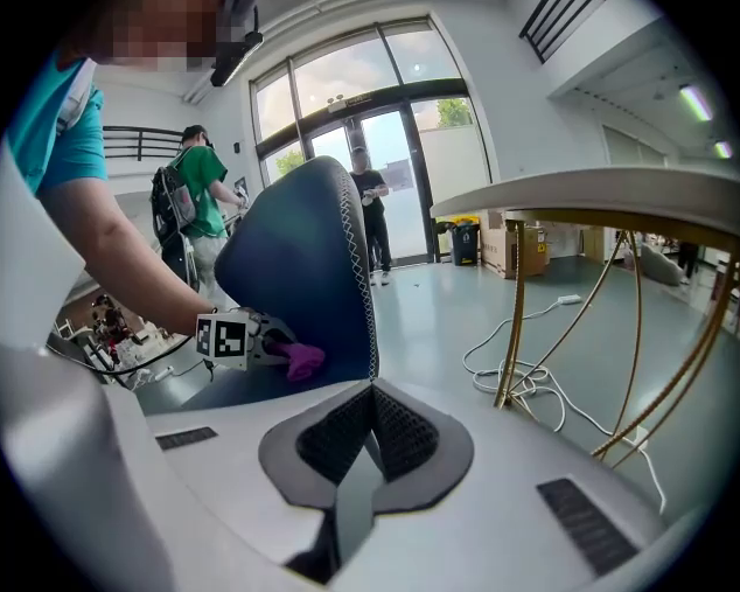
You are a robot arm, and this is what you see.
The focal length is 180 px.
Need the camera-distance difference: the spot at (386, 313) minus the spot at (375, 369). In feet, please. Compared with the spot at (375, 369), the spot at (386, 313) is farther from the lens by 3.7 ft.
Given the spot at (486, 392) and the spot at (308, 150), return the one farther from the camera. Between the spot at (486, 392) and the spot at (308, 150), the greater distance from the camera belongs to the spot at (308, 150).
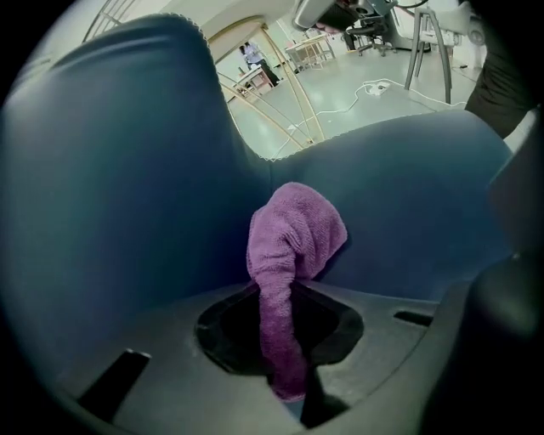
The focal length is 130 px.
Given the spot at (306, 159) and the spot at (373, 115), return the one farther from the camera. Between the spot at (306, 159) and the spot at (373, 115), the greater distance from the camera belongs to the spot at (373, 115).
